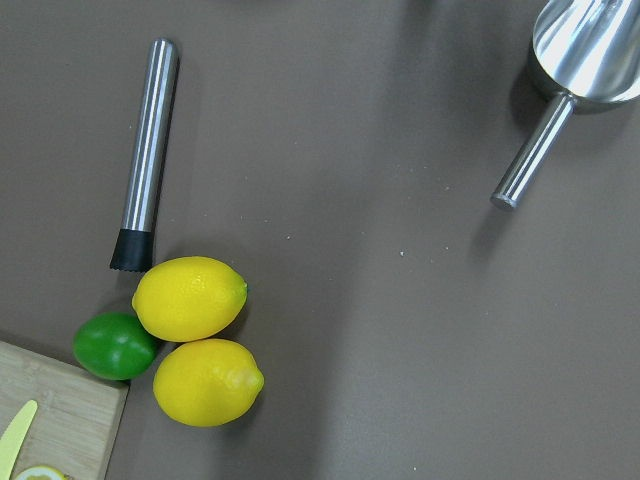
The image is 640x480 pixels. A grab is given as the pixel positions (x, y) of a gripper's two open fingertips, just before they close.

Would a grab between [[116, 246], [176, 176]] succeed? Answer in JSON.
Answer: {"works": false, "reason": "slips"}

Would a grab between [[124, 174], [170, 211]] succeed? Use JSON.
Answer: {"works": true}

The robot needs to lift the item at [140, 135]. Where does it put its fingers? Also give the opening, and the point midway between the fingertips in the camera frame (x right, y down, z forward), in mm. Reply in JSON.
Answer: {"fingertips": [[128, 155], [177, 159]], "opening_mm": 46, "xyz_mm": [-150, -72, 412]}

